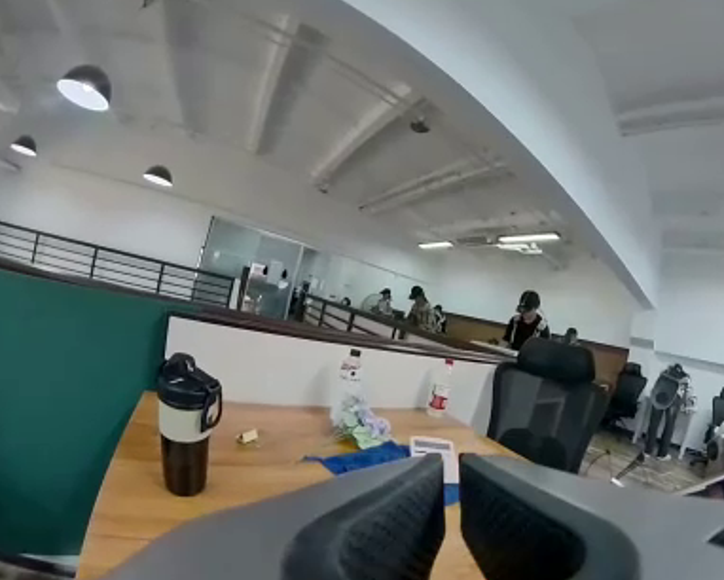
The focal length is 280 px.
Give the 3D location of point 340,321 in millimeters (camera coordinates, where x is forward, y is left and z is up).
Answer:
(4311, 330, -461)

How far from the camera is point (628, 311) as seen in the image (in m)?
3.205

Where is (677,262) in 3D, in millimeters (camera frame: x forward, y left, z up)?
(2641, -4631, 560)

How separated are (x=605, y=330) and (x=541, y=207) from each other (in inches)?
90.12

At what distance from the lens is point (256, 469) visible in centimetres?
49.1

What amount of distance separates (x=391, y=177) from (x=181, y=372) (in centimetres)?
492.4

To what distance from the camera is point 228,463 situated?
487mm

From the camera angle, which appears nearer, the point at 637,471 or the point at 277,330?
the point at 277,330

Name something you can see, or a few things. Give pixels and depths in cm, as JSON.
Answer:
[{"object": "black tumbler", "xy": [186, 427], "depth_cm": 36.5}]

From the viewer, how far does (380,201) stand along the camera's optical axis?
5.393m

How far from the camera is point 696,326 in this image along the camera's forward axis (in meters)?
2.250

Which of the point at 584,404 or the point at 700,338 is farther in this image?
the point at 700,338

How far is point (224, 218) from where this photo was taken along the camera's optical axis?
5255mm

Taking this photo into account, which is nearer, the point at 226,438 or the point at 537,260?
the point at 226,438

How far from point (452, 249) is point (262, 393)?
5172 millimetres

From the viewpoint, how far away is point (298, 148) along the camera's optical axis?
4797 millimetres

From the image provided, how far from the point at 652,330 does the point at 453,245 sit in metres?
3.698

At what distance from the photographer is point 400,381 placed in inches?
38.30
